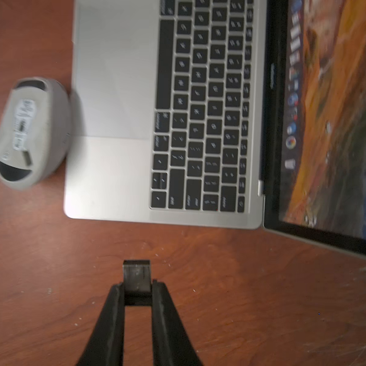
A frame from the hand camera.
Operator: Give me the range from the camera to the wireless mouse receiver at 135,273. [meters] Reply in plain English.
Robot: From where the picture was taken, the wireless mouse receiver at 135,273 is about 0.084 m away.
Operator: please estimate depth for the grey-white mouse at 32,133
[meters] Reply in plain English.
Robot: As far as I can tell, the grey-white mouse at 32,133 is 0.162 m from the camera.
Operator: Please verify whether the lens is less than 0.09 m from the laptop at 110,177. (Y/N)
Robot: N
